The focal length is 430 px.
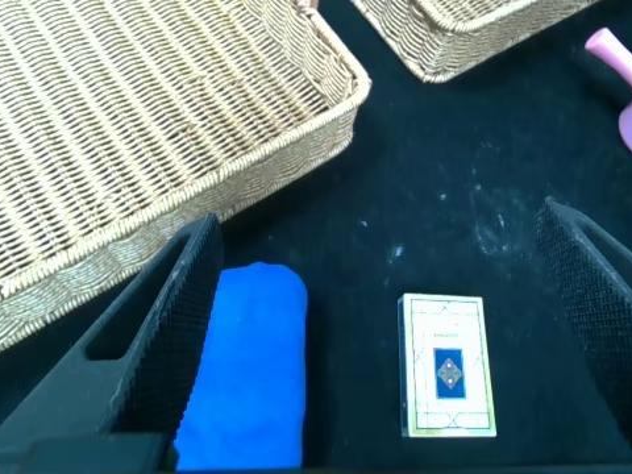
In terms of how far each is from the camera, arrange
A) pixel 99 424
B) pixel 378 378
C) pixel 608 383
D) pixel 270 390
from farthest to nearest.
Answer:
pixel 378 378 → pixel 270 390 → pixel 608 383 → pixel 99 424

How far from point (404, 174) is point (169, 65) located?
224 millimetres

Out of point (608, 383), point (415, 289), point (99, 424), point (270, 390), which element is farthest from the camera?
point (415, 289)

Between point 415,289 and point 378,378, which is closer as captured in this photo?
point 378,378

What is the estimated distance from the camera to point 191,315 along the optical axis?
0.332 feet

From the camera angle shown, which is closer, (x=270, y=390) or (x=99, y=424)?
(x=99, y=424)

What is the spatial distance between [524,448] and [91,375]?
1.010 feet

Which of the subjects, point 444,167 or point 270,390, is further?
point 444,167

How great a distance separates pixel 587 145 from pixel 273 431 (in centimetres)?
38.6

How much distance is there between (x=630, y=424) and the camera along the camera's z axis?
0.080 meters

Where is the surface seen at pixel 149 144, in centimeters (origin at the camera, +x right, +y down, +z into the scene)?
(-13.1, -7.3, 34.4)

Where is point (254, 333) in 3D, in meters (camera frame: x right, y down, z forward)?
(-0.035, 0.056, 0.250)

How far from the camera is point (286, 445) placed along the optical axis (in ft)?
0.773

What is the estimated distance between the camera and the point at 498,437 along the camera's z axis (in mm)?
287

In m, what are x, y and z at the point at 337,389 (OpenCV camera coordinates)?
(0.015, 0.104, 0.291)

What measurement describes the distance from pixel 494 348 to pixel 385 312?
8.7cm

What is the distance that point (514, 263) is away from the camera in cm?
34.0

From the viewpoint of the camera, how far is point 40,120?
1.123ft

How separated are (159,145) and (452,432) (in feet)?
0.985

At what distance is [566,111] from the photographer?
41.0 centimetres

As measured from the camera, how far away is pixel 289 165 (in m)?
0.320

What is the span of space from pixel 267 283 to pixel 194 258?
0.523ft

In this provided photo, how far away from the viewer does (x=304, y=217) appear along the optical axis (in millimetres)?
338
